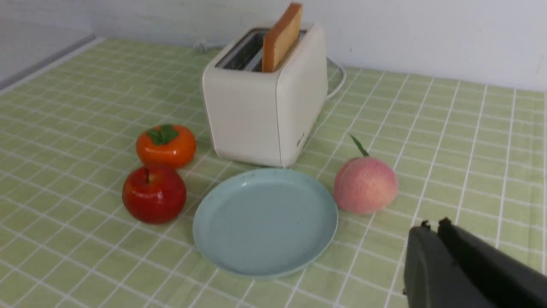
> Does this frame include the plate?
yes
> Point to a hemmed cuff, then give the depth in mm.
not visible
